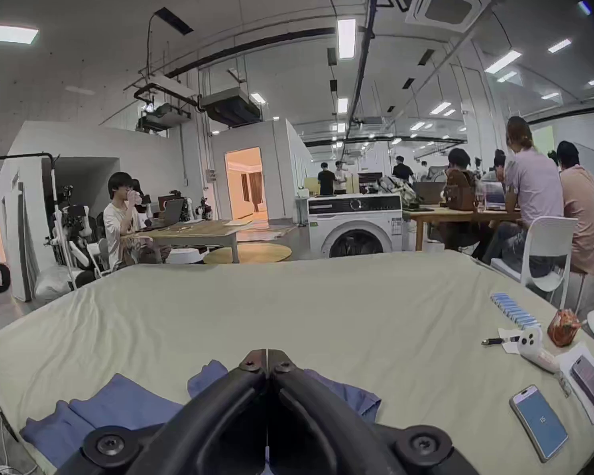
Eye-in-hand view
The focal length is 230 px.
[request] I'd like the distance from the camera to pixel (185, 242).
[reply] 128 centimeters
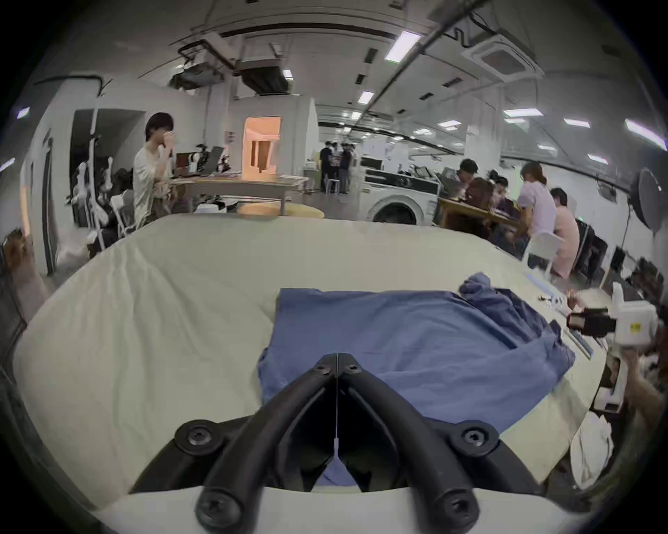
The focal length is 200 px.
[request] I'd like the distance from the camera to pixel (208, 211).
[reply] 222 centimeters
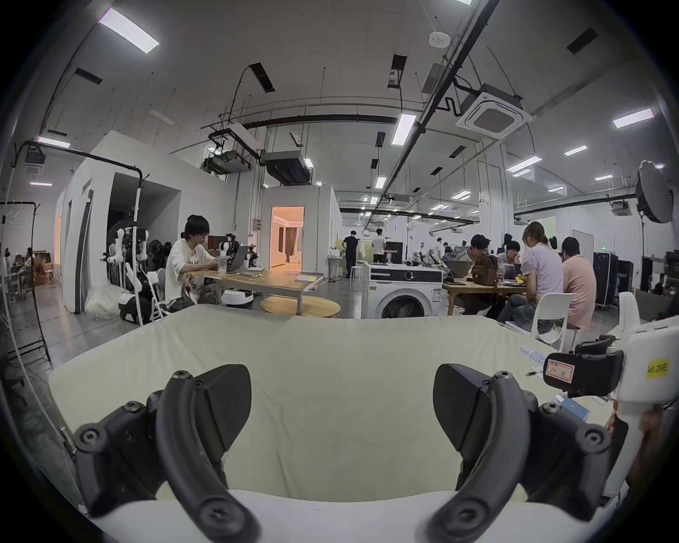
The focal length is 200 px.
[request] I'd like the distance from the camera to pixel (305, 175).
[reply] 561 centimeters
